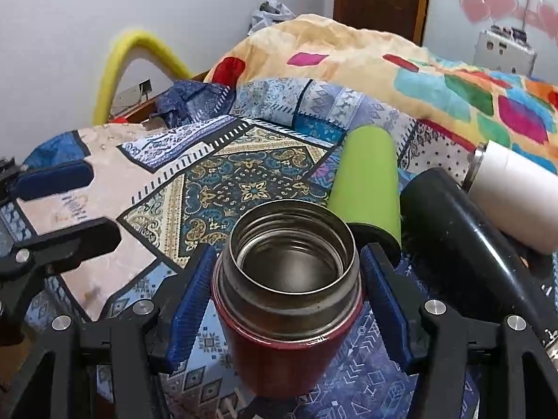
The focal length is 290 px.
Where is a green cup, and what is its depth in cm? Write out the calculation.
Location: (369, 187)
Edges: (328, 197), (399, 194)
Size in the image = √((399 - 328)² + (197 - 194)²) = 71 px
True size ≈ 5.9 cm
Depth = focal length · true size / size in the image = 290 · 5.9 / 71 = 24.1 cm
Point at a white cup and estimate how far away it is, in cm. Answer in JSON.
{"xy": [528, 196], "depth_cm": 21.0}
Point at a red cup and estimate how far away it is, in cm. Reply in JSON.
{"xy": [290, 320], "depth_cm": 8.7}
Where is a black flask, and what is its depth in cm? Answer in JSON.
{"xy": [480, 248], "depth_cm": 17.7}
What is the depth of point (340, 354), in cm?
17.4
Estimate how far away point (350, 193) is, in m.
0.22
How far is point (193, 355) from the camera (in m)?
0.17
